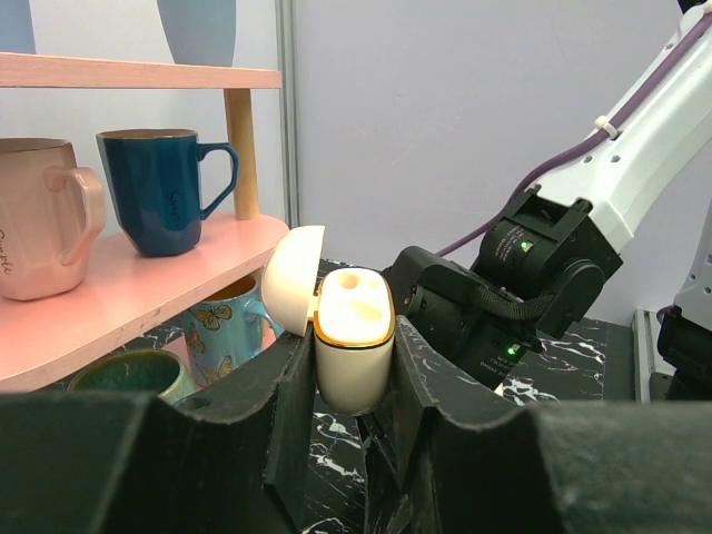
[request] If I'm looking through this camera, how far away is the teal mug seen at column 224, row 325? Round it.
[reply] 0.45 meters.
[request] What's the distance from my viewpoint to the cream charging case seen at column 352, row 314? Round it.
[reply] 0.12 meters.
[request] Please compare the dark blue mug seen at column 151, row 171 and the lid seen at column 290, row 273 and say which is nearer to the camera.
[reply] The lid.
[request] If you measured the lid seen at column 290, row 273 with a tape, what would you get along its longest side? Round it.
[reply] 0.03 meters.
